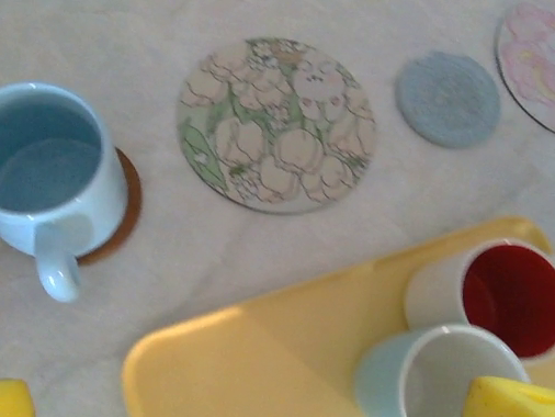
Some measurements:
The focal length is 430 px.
**Question:** For reaching the brown coaster at (126, 196), does the small grey coaster at (446, 98) go up or down in the picture?
**Answer:** down

**Question:** The blue mug at (33, 169) remains still. In the picture, must the small grey coaster at (446, 98) travel down or up to get to it?
**Answer:** down

**Question:** Where is the small grey coaster at (446, 98) relative to the blue mug at (33, 169) in the image, left or right?
**Answer:** right

**Question:** Imagine someone sliding the brown coaster at (126, 196) over to the floral coaster at (278, 124). Right or left, in the image?
**Answer:** right

**Question:** In the image, is the floral coaster at (278, 124) up or down from the brown coaster at (126, 196)?
**Answer:** up

